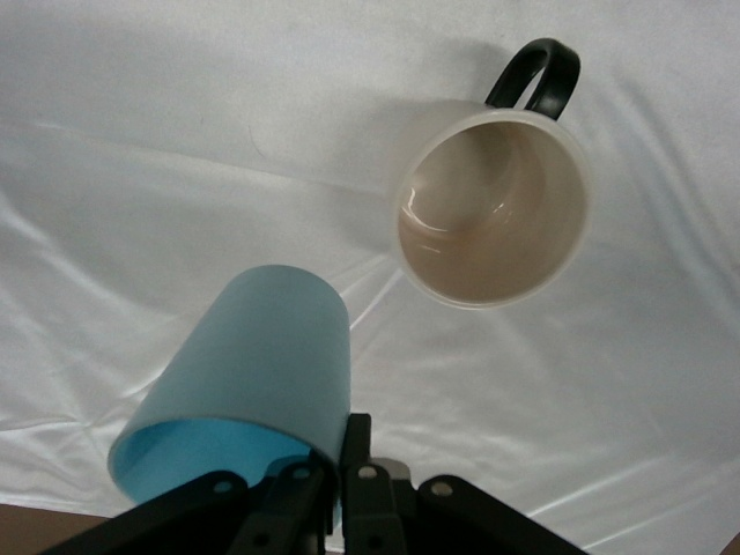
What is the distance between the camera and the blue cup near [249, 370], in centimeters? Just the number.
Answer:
12.8
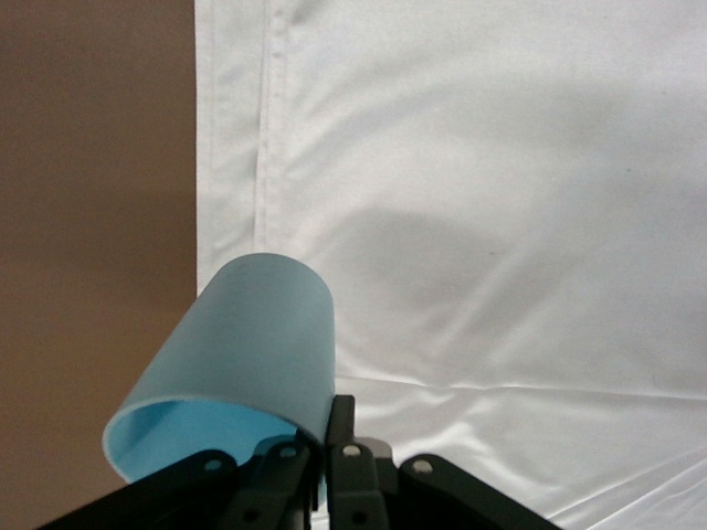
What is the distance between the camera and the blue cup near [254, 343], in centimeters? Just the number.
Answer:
13.3
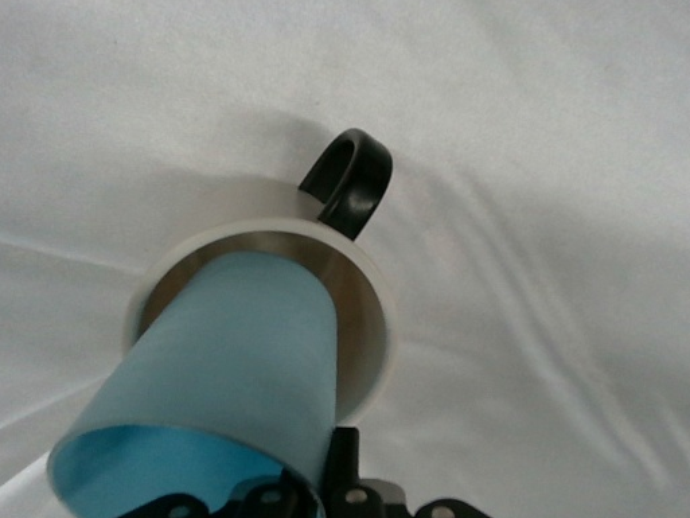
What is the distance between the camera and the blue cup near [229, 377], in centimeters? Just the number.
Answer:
12.9
